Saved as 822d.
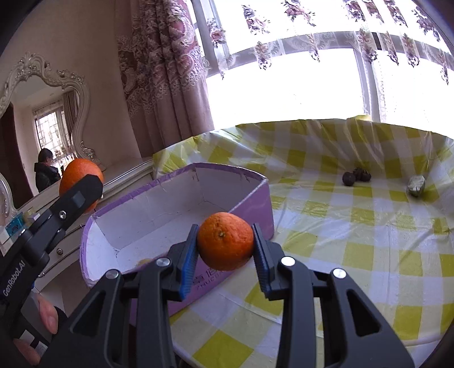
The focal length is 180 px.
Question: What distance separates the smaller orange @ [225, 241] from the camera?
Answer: Maybe 9.4cm.

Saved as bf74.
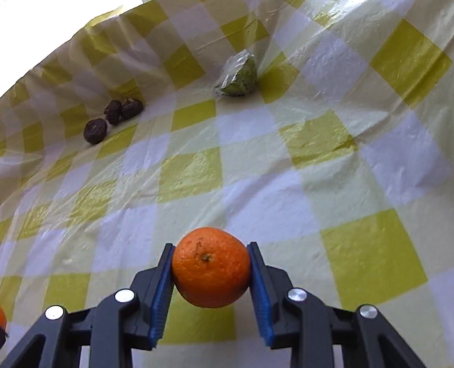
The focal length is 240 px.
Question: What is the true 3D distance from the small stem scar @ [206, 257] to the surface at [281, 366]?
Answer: ~6.9cm

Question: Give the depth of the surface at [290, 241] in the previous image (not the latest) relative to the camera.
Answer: 29.1cm.

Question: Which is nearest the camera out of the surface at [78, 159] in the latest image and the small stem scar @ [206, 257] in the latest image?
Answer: The small stem scar @ [206, 257] in the latest image is nearer the lens.

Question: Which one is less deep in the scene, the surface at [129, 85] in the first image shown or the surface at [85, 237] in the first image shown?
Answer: The surface at [85, 237] in the first image shown sits closer.

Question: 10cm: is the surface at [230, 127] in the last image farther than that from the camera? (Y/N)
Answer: Y.

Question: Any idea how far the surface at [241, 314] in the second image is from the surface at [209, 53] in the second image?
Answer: Somewhere around 32.3cm.

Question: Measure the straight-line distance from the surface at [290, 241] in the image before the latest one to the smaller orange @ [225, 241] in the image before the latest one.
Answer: Roughly 24.0cm.

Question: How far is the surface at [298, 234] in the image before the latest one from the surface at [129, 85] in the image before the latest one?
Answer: I get 111.8cm.

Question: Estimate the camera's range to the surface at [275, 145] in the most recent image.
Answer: About 20.3cm.

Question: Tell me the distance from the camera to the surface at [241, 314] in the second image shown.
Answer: I'd say 11.6cm.

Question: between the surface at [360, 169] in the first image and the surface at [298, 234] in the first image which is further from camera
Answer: The surface at [360, 169] in the first image, it's more distant.

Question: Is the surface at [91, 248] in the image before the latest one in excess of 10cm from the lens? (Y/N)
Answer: Y.

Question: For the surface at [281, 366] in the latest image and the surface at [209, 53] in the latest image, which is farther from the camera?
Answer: I think the surface at [209, 53] in the latest image.

